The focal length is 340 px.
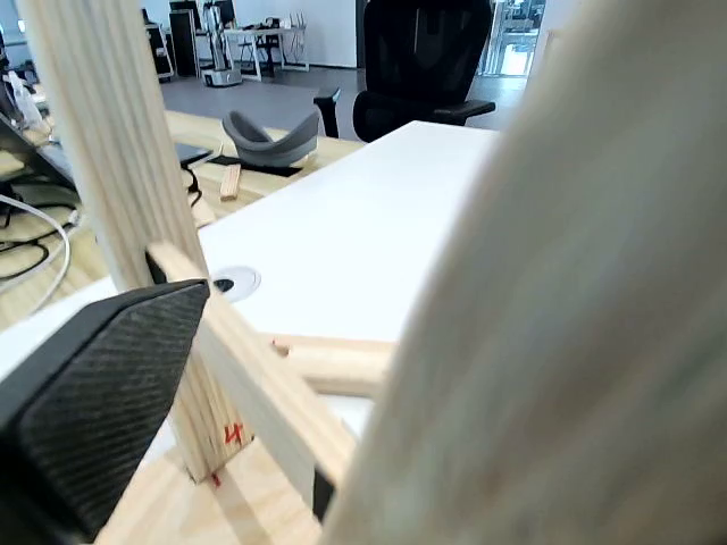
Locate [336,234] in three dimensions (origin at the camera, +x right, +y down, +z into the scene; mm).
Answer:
(-31, -60, 441)

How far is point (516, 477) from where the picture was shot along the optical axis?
0.233 feet

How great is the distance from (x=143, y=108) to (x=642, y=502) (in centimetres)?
17.4

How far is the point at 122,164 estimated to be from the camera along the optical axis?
123 mm

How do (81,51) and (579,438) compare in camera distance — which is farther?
(81,51)

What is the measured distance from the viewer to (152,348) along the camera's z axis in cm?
6.9

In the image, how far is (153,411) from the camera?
69 mm

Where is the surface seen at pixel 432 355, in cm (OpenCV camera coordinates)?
(1.5, 1.6, 7.1)

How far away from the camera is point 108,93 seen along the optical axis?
11.4cm

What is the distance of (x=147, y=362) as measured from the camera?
67 millimetres

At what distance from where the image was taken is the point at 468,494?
7.6 cm

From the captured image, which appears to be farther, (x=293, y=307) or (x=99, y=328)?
(x=293, y=307)

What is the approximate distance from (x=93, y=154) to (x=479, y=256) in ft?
0.427

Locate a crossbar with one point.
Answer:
[260, 399]

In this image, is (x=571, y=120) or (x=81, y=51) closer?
(x=571, y=120)

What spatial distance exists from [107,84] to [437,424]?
0.144m

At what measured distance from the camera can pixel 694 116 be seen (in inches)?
1.87

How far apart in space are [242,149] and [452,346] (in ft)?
2.115
